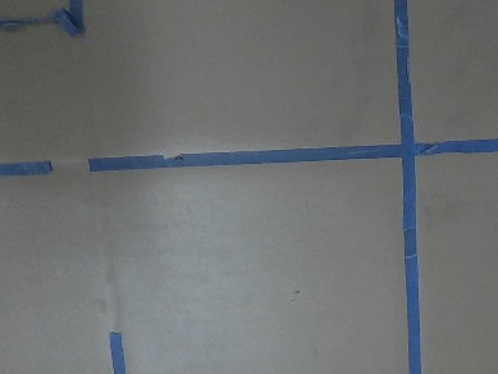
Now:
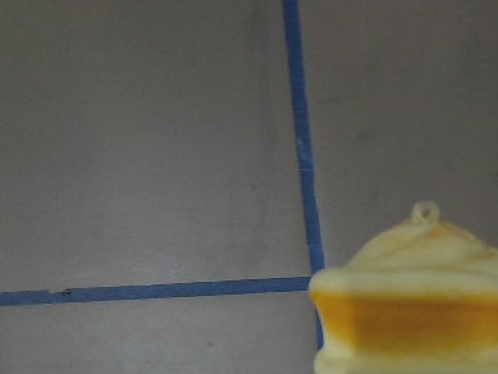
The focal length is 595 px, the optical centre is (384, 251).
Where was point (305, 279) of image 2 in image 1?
[396, 147]
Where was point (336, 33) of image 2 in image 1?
out of view
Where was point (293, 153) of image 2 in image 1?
[392, 31]
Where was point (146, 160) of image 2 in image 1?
[261, 35]
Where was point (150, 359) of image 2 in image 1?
[252, 221]
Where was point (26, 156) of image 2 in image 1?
[151, 30]
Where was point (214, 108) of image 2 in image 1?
out of view
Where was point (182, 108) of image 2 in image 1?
out of view
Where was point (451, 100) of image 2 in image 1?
out of view
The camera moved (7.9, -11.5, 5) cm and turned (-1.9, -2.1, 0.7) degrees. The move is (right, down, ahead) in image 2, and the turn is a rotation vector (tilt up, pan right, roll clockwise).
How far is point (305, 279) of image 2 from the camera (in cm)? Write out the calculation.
In image 1: (396, 147)
Lens distortion: small
Corrected for the turn = (396, 147) rotated by (1.9, 2.1, -0.7) degrees = (417, 126)
Shift in y = 126 − 279 = -153 px
Pixels from centre = 126 − 251 = -125 px
Depth = (focal length × move down − pixels from centre × move ahead) / shift = (595 × (-11.5) − (-125) × 5) / (-153) = (-6842.5 − (-625)) / (-153) = -6217.5 / (-153) = 40.6 cm
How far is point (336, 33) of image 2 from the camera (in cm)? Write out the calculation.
In image 1: out of view, so can't triangulate
Depth by eye ≈ 37.2 cm
